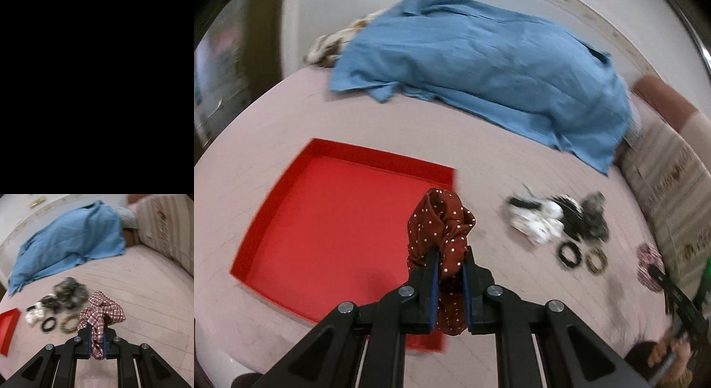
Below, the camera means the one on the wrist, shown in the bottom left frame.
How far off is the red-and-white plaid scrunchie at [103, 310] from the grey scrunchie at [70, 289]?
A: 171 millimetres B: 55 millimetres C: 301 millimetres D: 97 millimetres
A
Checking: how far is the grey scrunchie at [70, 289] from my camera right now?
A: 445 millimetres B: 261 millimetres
B
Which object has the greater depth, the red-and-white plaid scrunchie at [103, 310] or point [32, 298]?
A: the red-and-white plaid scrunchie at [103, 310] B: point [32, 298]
B
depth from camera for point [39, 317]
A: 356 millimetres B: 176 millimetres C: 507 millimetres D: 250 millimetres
D
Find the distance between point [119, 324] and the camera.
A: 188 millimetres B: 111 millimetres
A
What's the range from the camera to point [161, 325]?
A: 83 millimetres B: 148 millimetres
B
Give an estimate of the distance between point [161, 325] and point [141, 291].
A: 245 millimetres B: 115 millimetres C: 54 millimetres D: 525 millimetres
B
